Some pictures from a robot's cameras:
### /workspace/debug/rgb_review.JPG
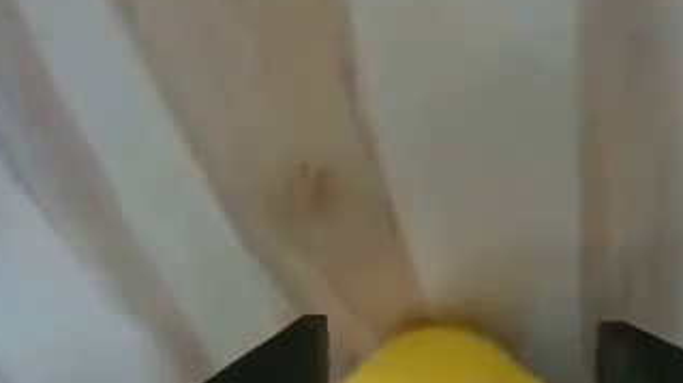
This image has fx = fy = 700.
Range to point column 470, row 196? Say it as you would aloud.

sixteen centimetres

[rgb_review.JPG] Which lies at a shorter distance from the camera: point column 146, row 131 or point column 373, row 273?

point column 146, row 131

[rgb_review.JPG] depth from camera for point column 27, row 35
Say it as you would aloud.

fourteen centimetres

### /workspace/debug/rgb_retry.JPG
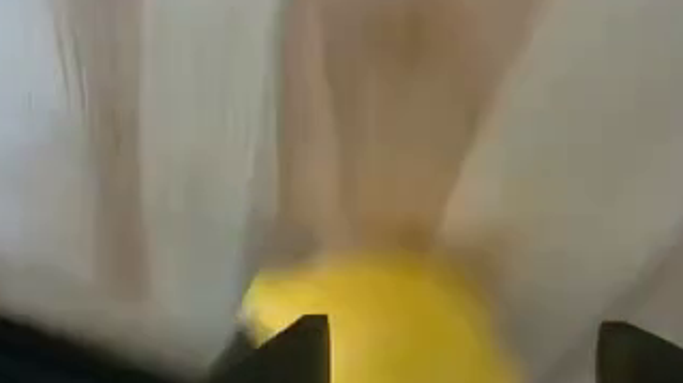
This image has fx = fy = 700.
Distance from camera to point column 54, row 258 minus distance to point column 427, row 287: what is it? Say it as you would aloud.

six centimetres

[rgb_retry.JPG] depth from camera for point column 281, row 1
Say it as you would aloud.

twelve centimetres

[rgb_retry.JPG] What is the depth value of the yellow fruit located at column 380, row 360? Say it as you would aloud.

fourteen centimetres

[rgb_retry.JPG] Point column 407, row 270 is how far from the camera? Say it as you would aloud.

fifteen centimetres

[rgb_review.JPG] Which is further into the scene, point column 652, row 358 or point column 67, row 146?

point column 67, row 146

